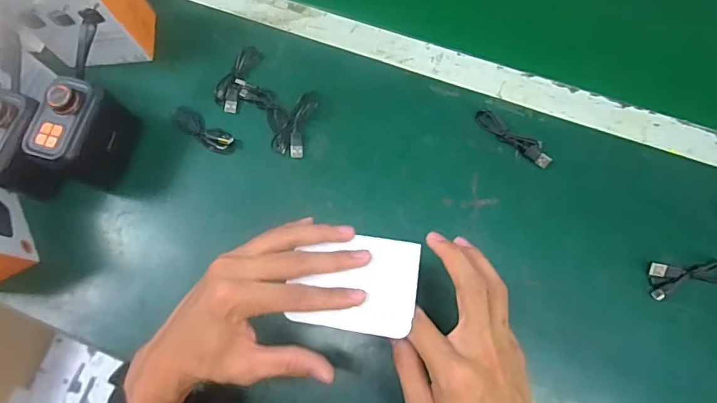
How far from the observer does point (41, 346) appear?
110.4cm

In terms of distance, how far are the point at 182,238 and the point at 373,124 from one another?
0.769 feet

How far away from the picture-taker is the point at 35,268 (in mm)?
501

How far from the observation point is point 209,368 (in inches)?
13.46

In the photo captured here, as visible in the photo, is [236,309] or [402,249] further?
[402,249]

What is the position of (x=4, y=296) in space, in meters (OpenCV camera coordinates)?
(-0.358, 0.096, 0.490)

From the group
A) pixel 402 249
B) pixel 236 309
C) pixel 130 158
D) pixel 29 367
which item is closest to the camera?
pixel 236 309

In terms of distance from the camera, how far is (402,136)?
0.519 metres

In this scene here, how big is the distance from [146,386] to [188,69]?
0.353 meters

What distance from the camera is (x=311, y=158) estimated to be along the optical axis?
519 millimetres

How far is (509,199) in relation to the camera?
49.9 centimetres

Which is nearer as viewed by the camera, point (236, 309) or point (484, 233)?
point (236, 309)

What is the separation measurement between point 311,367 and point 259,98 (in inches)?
12.30

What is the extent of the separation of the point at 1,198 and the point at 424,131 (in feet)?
1.417

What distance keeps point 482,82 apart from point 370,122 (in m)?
0.132

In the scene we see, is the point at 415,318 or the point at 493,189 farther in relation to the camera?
the point at 493,189

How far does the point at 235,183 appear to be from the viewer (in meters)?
0.517

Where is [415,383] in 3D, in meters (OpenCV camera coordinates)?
(0.041, 0.131, 0.346)

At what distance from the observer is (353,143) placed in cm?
51.9

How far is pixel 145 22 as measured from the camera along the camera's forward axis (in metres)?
0.538

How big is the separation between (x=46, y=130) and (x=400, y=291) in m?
0.349

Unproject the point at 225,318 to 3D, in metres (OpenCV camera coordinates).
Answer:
(-0.090, 0.079, 0.327)

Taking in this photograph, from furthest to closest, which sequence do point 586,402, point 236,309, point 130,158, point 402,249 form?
1. point 130,158
2. point 586,402
3. point 402,249
4. point 236,309
